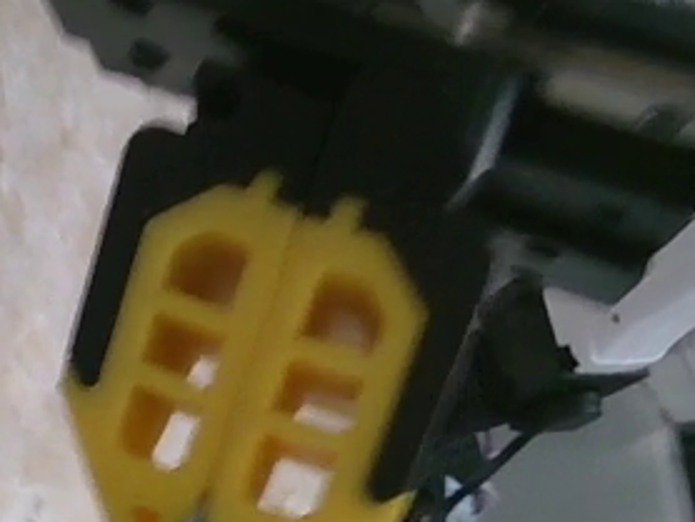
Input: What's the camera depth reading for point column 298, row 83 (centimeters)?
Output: 13.5 centimetres.
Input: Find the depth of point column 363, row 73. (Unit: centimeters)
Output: 12.9 centimetres.
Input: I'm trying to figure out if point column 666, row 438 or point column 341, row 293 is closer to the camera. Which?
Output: Point column 341, row 293.
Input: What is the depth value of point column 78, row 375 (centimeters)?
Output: 13.4 centimetres.
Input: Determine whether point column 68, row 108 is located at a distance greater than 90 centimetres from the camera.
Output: No.
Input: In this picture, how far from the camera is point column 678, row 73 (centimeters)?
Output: 13.5 centimetres.
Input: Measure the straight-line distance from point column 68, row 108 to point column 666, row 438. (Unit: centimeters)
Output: 81.7 centimetres.
